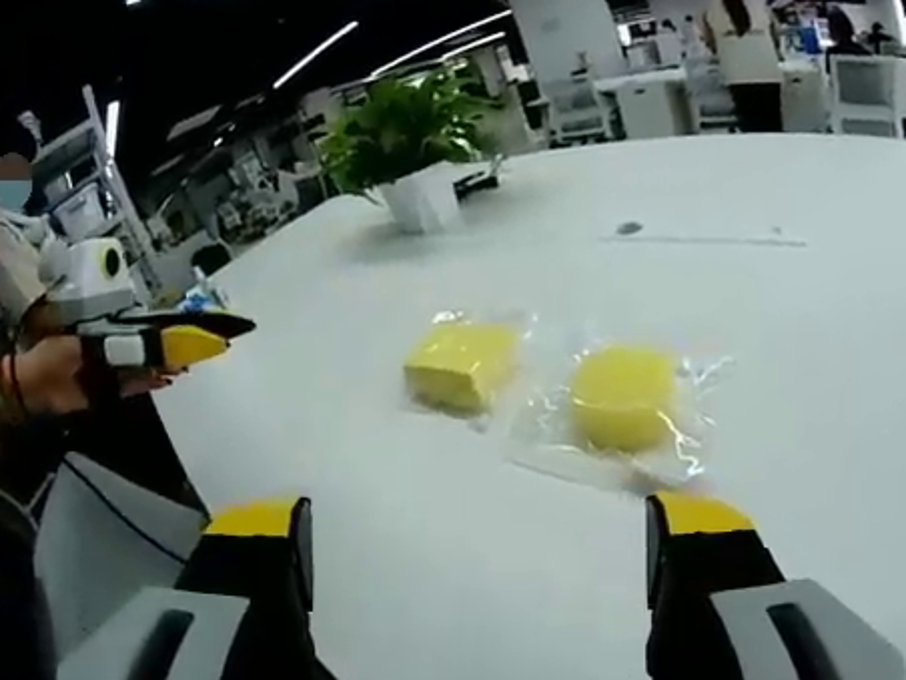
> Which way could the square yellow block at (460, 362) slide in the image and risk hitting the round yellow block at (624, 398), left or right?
right
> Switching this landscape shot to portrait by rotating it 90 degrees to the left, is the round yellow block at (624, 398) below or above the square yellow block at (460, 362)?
above
